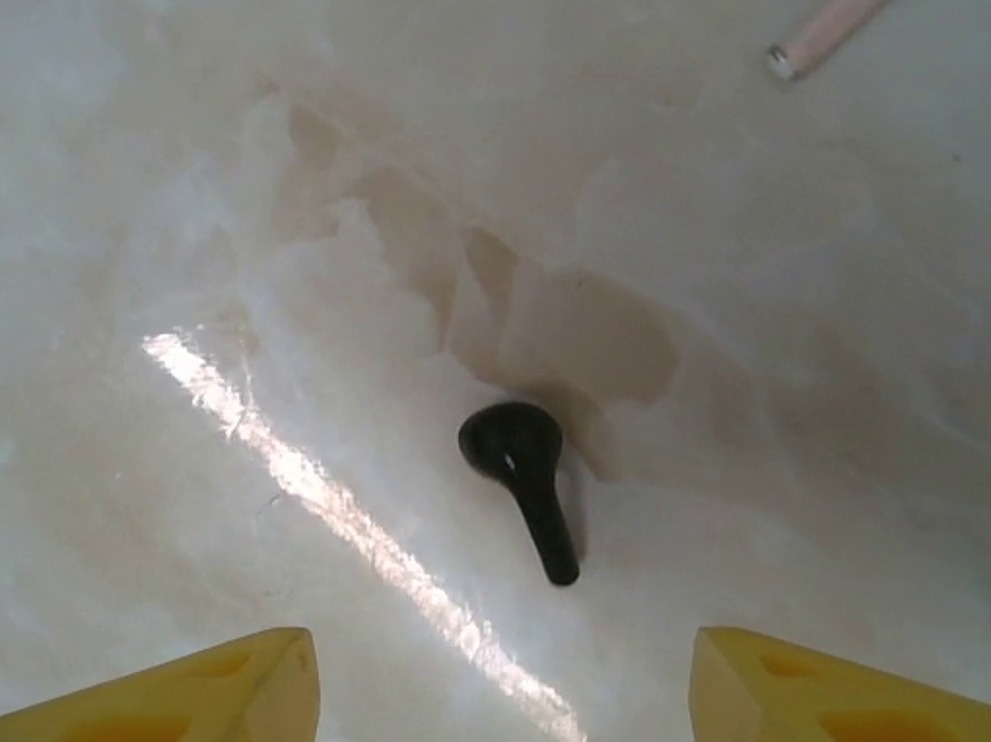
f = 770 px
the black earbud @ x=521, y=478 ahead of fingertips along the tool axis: 3 cm
